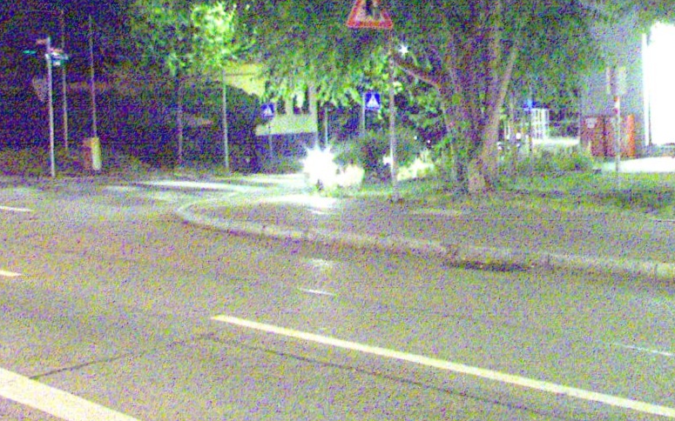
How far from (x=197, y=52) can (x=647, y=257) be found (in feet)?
88.9

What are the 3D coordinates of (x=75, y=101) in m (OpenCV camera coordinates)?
(-12.88, -5.33, 43.87)

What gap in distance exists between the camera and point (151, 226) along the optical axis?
12894 millimetres

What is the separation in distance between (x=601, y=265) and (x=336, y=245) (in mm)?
3347

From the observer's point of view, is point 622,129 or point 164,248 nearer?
point 164,248

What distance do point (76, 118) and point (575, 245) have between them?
127ft

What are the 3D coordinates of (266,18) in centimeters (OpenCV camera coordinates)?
(-125, -330, 1527)

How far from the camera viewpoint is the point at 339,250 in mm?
9894

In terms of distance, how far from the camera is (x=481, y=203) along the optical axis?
11952mm

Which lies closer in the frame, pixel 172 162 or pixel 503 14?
pixel 503 14

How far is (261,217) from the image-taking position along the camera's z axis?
1210 cm

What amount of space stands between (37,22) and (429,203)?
1843 cm

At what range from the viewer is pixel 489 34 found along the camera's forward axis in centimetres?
1266

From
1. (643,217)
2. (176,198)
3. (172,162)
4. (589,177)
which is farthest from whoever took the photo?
(172,162)

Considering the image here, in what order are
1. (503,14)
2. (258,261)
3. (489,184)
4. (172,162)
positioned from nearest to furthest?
(258,261) → (503,14) → (489,184) → (172,162)

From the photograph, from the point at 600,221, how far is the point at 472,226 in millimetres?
1477

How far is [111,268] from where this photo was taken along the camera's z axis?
29.5 ft

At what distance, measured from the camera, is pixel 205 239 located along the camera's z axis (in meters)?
11.1

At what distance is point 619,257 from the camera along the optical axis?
7.96m

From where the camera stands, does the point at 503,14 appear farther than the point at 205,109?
No

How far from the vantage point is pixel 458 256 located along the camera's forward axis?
9.03m

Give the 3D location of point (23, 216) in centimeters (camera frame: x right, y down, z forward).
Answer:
(-513, 5, 1483)

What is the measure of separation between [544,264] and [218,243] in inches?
164
